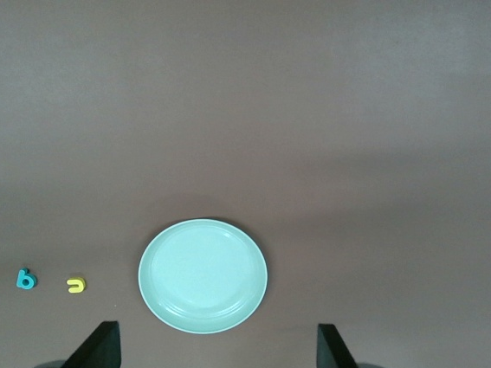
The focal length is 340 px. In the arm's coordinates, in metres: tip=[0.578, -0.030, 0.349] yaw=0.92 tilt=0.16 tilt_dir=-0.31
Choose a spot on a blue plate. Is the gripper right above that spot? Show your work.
Blue plate: pixel (202, 274)
Where the gripper would land: (221, 187)
Offset right in the picture ≈ -0.034 m
Offset up in the picture ≈ -0.142 m
Picture right, in the arm's axes = (cos(yaw), sin(yaw)) = (cos(0.92), sin(0.92)) = (0.606, 0.796)
Picture up, in the arm's axes = (-sin(yaw), cos(yaw)) = (-0.796, 0.606)
Move = offset right × picture right + offset up × picture up = -0.034 × (0.606, 0.796) + (-0.142) × (-0.796, 0.606) = (0.092, -0.113) m
New position = tip + move = (0.578, -0.030) + (0.092, -0.113) = (0.670, -0.143) m
Distance to move = √(0.092² + (-0.113)²) = 0.146 m
Lined up (within 0.02 m)? 0.146 ≥ 0.02, so no
